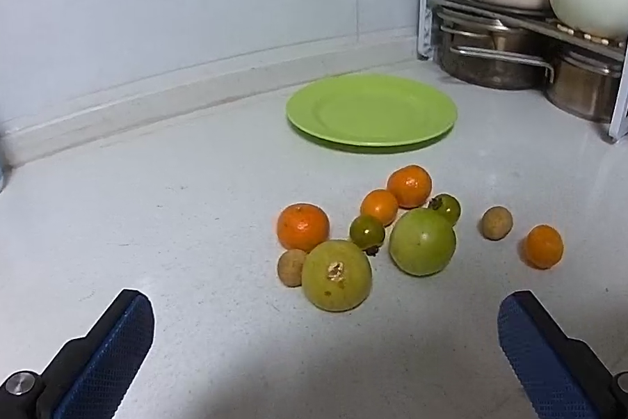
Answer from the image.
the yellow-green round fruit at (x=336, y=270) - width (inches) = 1.8
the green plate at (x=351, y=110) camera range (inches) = 22.2
